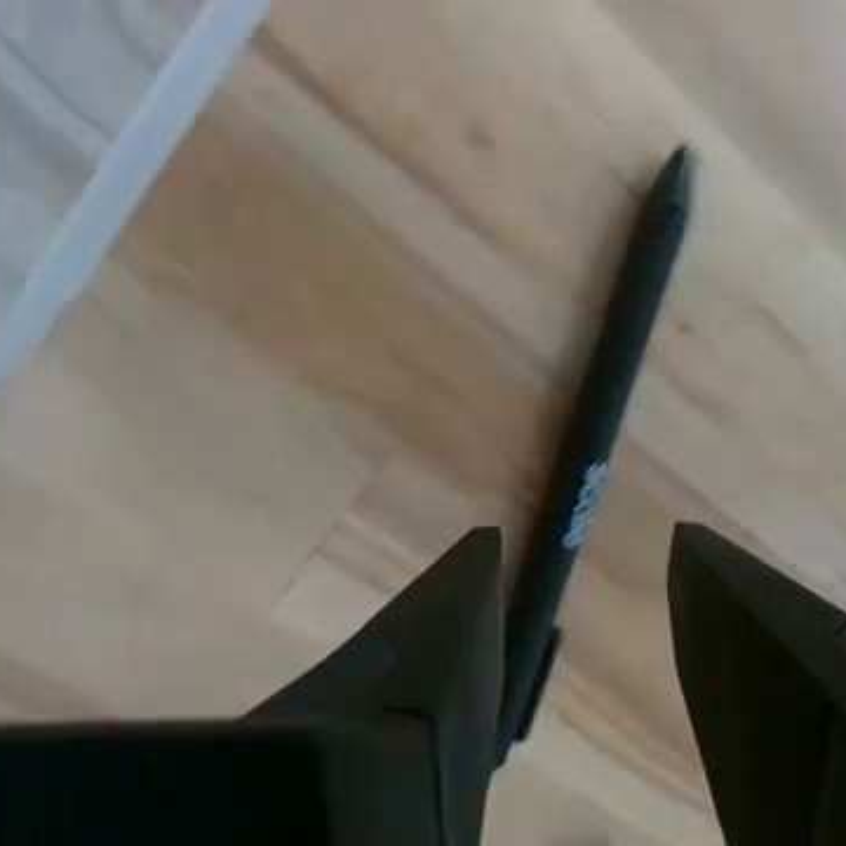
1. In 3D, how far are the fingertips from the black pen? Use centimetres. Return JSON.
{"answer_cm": 5.2}
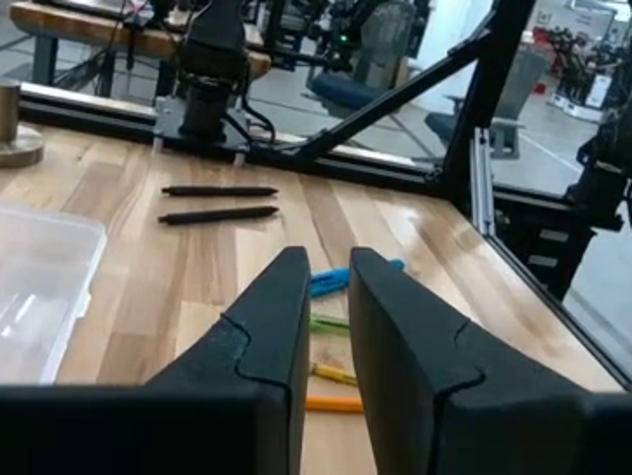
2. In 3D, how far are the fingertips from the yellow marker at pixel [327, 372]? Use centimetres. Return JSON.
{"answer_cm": 29.9}
